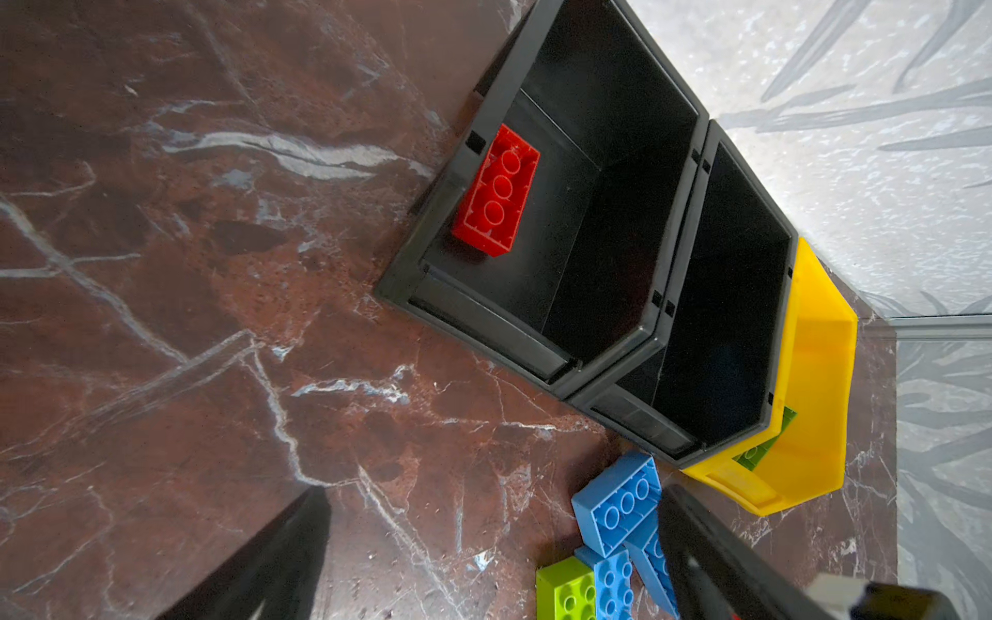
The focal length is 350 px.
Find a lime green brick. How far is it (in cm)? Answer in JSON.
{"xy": [566, 584], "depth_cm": 20.8}
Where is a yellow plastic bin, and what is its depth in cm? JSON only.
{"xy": [801, 468], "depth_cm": 28.4}
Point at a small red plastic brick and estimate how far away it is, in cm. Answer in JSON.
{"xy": [491, 210], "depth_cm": 19.8}
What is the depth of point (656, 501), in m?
0.244
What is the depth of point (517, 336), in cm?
17.7
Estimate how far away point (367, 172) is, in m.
0.187
